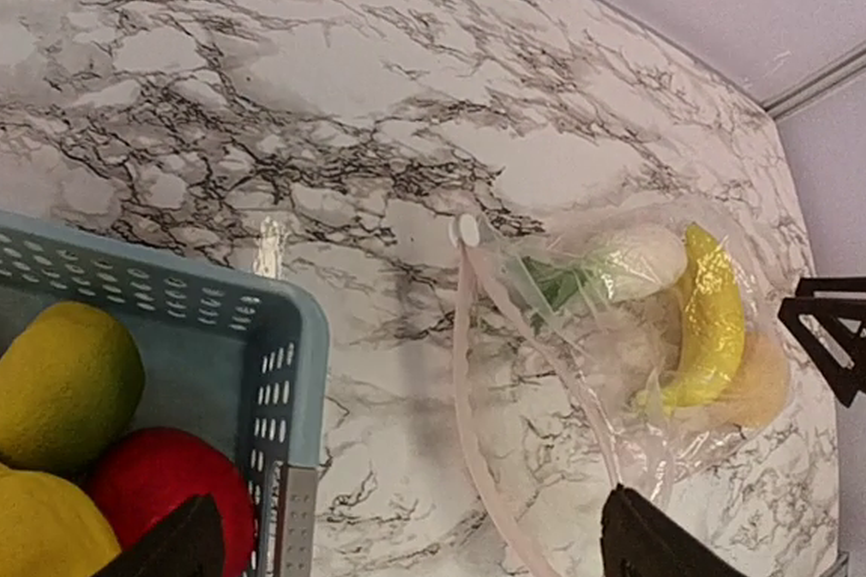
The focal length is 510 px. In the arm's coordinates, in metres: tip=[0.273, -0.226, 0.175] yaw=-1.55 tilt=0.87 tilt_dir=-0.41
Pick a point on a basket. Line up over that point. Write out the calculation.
Basket: at (232, 341)
Spot straight below the gripper: (310, 488)
Gap right in the image ≈ -0.022 m
Gap up in the image ≈ 0.064 m
Image right, in the arm's axes = (cos(yaw), sin(yaw)) = (cos(-1.55), sin(-1.55)) = (0.021, -1.000)
Image up, in the arm's axes = (-sin(yaw), cos(yaw)) = (1.000, 0.021)
Move = gap right × image right + gap up × image up = -0.022 × (0.021, -1.000) + 0.064 × (1.000, 0.021) = (0.064, 0.023) m
Target = tip + move = (0.273, -0.226) + (0.064, 0.023) = (0.337, -0.203) m
Distance to move = √(0.064² + 0.023²) = 0.068 m
Already lined up (within 0.02 m)? 0.068 ≥ 0.02, so no
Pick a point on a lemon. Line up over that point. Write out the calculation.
Lemon: at (64, 389)
Spot straight below the gripper: (310, 488)
Gap right in the image ≈ -0.088 m
Gap up in the image ≈ 0.028 m
Image right, in the arm's axes = (cos(yaw), sin(yaw)) = (cos(-1.55), sin(-1.55)) = (0.021, -1.000)
Image up, in the arm's axes = (-sin(yaw), cos(yaw)) = (1.000, 0.021)
Move = gap right × image right + gap up × image up = -0.088 × (0.021, -1.000) + 0.028 × (1.000, 0.021) = (0.026, 0.089) m
Target = tip + move = (0.273, -0.226) + (0.026, 0.089) = (0.299, -0.137) m
Distance to move = √(0.026² + 0.089²) = 0.093 m
Already lined up (within 0.02 m)? 0.093 ≥ 0.02, so no
